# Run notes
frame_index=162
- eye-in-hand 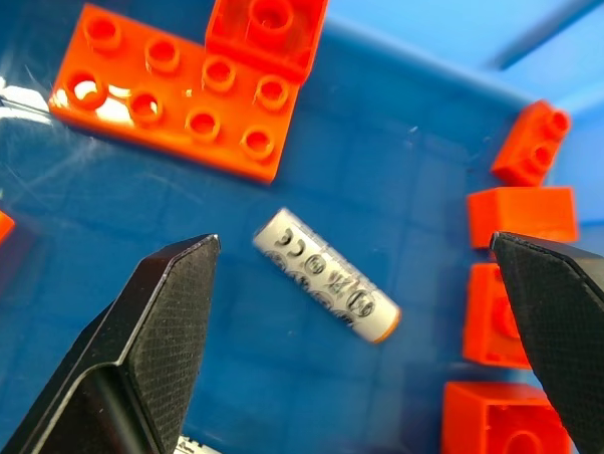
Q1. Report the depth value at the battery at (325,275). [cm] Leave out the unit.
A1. 11.8

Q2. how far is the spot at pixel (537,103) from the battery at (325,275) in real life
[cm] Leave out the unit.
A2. 10.5

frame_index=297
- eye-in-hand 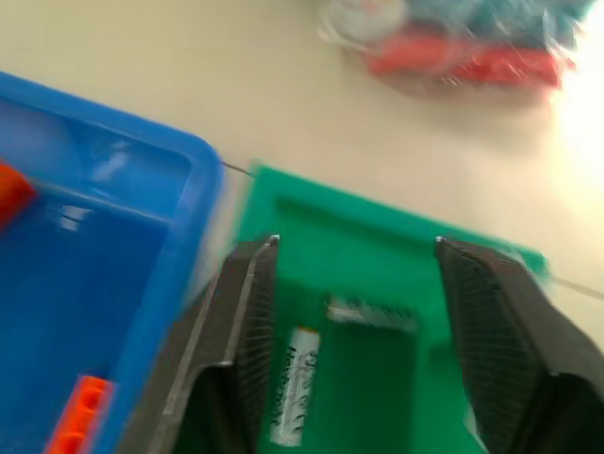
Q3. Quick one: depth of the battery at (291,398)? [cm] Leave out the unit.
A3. 17.8

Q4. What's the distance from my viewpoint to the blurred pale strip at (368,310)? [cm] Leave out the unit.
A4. 19.5

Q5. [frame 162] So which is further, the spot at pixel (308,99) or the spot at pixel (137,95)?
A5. spot at pixel (308,99)

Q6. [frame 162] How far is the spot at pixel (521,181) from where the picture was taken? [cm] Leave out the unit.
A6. 14.3

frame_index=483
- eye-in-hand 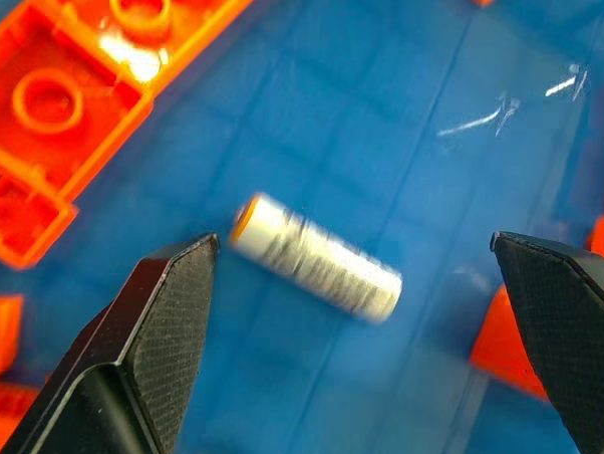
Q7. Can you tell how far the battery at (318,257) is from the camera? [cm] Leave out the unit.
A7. 10.6

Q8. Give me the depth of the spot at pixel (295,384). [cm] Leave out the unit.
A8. 11.2

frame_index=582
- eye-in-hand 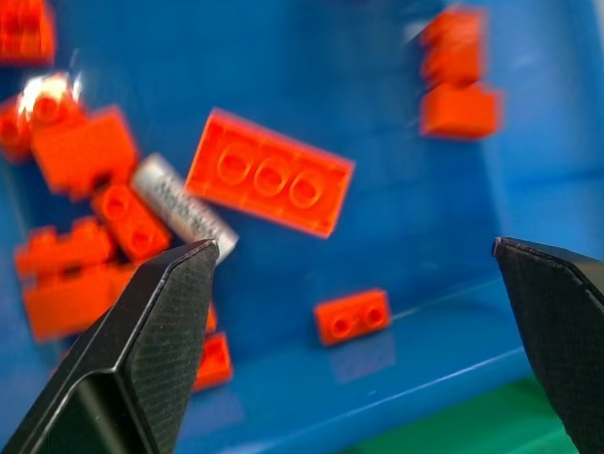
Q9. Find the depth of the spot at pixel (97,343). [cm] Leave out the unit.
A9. 6.1

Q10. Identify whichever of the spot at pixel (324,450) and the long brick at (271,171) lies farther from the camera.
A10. long brick at (271,171)

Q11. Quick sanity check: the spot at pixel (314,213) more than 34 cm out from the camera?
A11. Nope

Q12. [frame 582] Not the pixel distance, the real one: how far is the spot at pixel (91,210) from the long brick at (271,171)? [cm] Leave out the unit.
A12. 7.0

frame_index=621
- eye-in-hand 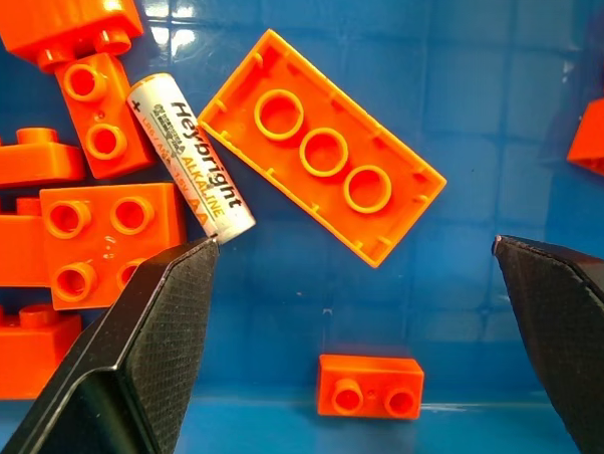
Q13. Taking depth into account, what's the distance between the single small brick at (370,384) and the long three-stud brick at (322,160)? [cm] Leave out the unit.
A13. 7.0

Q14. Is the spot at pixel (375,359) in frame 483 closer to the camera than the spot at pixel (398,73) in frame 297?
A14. Yep

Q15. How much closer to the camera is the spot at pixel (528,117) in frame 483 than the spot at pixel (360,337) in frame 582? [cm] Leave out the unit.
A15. 2.5

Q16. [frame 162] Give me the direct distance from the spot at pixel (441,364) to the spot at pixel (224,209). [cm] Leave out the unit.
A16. 8.8

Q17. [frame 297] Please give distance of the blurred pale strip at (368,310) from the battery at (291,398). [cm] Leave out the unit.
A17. 5.5

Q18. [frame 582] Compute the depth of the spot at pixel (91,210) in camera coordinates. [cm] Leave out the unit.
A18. 14.9

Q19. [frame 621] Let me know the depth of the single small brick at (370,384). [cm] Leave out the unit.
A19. 12.3

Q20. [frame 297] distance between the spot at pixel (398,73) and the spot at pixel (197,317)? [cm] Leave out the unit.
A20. 26.9

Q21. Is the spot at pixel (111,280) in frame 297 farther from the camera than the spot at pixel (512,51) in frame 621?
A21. Yep

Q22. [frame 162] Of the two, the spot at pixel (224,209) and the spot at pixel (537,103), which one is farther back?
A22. spot at pixel (537,103)

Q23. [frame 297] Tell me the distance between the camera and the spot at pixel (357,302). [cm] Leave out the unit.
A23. 19.3

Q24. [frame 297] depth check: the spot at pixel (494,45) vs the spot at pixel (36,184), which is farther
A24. spot at pixel (494,45)

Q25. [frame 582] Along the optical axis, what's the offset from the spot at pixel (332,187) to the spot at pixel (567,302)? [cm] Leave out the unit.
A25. -9.1

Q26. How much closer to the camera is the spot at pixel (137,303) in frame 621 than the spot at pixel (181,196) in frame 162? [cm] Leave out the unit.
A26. 5.0

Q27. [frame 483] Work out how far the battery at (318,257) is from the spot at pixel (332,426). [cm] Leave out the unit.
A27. 5.1

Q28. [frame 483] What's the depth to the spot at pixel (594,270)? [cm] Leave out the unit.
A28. 6.9

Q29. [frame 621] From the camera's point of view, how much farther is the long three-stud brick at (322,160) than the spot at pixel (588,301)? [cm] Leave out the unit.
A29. 4.8

